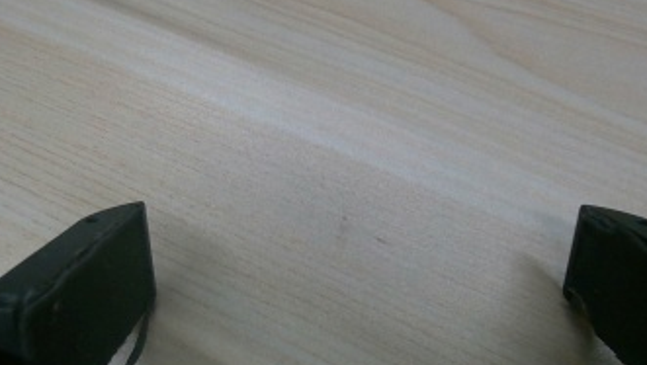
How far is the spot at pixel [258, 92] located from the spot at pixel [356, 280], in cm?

6.2 cm

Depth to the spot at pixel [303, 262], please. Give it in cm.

10.4 cm

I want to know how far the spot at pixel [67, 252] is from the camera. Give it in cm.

6.1 cm

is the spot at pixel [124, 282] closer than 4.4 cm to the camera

no

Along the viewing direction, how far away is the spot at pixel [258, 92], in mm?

127 mm

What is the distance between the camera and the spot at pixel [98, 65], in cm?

13.1 cm

